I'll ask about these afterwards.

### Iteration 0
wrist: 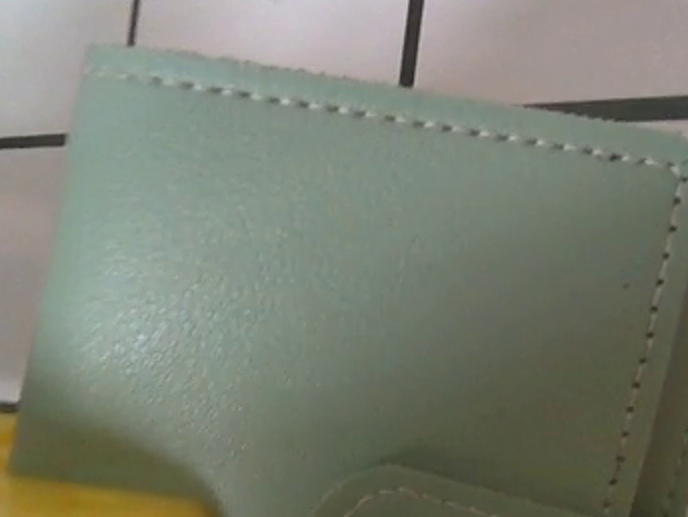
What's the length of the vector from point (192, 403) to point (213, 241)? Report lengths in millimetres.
about 18 mm

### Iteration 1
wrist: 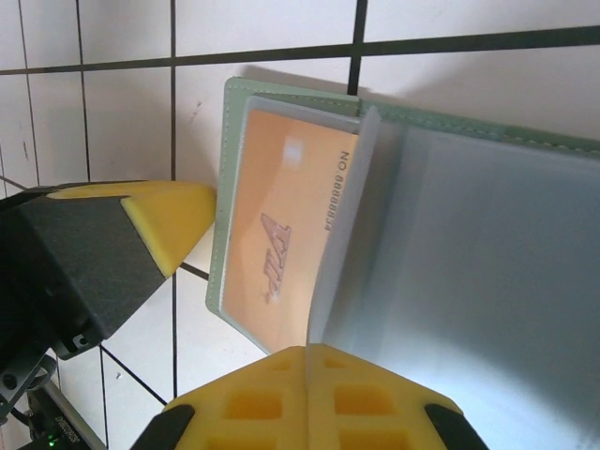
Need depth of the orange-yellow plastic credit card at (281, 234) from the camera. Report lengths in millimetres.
about 129 mm
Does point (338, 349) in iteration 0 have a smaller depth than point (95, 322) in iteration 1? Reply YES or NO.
YES
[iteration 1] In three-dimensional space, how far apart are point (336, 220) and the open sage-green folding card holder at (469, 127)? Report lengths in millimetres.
about 45 mm
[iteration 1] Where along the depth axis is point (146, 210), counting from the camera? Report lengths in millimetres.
about 141 mm
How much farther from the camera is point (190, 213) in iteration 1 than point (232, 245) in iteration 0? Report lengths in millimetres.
71 mm
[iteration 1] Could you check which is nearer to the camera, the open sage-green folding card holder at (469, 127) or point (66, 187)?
the open sage-green folding card holder at (469, 127)
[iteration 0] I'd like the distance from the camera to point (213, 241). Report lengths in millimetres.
about 87 mm
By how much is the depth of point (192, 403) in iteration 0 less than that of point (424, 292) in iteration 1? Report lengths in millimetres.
21 mm
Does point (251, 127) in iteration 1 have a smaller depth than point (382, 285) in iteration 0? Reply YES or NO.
NO
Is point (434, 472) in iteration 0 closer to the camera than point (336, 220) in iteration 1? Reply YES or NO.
YES
